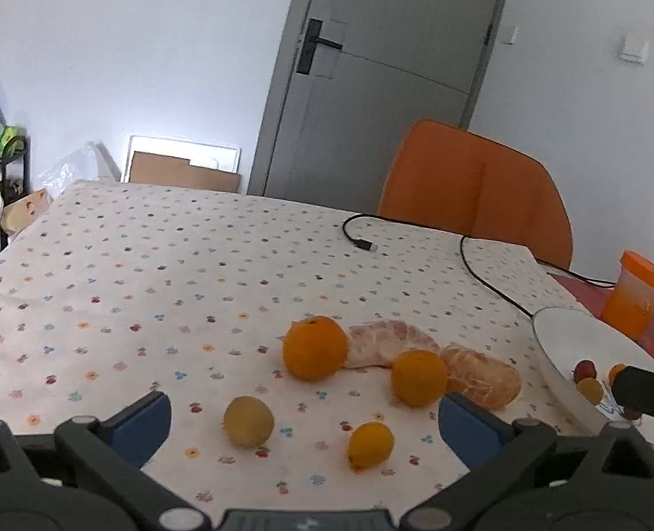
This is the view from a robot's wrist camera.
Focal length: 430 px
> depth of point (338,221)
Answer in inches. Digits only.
21.6
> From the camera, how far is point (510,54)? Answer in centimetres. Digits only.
148.3
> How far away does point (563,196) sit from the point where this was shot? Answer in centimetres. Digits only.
120.6
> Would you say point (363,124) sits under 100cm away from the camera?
No.
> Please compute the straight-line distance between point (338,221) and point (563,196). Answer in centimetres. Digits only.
101.2
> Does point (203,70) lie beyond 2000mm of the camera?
No.
